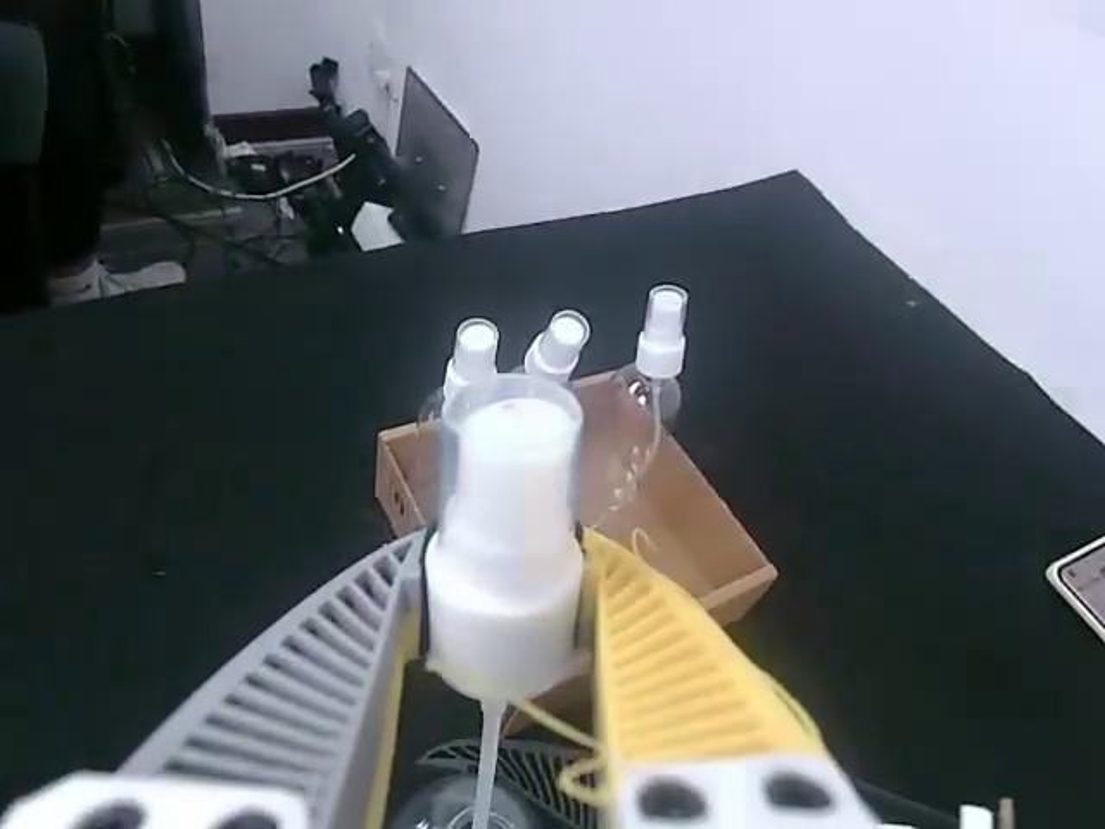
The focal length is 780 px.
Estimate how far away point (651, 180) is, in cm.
98.4
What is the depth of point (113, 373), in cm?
46.3
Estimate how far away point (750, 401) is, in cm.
56.0
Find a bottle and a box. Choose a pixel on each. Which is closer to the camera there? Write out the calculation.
Bottle: at (555, 349), depth: about 35.9 cm
Box: at (703, 551), depth: about 44.0 cm
Depths: 35.9 < 44.0
Closer: bottle
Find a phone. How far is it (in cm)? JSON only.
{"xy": [1076, 574], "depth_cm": 50.7}
